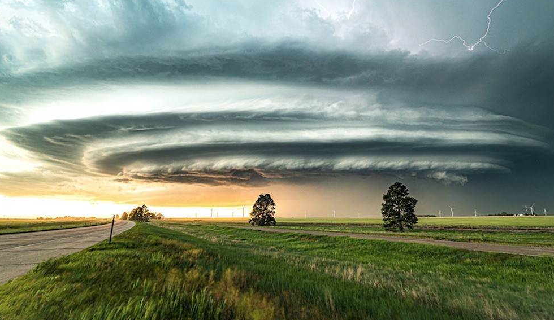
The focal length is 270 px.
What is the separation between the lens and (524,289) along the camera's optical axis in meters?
11.2

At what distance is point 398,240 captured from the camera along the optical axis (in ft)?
109

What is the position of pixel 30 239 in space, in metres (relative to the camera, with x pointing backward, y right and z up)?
(-29.17, -27.56, -8.98)

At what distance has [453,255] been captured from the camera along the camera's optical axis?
21906mm

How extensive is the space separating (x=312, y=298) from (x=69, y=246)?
22.8 m

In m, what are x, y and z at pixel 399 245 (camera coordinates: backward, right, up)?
(-27.86, 12.35, -8.82)

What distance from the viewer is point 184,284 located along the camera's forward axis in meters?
6.82

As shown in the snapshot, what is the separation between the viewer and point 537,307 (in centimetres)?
686

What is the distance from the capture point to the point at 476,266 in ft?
58.2

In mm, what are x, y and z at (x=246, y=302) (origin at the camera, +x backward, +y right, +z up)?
(-5634, -661, -3034)

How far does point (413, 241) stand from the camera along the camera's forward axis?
30.2 meters

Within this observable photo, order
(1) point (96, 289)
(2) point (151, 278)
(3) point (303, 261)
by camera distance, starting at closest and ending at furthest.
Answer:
(1) point (96, 289)
(2) point (151, 278)
(3) point (303, 261)

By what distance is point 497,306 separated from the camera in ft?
21.9

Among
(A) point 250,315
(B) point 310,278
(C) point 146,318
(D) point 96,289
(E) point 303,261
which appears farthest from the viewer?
(E) point 303,261

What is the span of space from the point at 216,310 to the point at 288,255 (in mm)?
15423

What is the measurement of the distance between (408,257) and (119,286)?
75.4 ft

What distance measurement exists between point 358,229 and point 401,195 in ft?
40.7

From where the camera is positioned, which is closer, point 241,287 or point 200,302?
point 200,302

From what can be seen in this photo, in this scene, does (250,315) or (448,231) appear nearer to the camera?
(250,315)

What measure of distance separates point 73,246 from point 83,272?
1706cm

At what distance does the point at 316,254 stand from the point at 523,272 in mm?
14716

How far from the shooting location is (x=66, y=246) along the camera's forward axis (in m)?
20.4
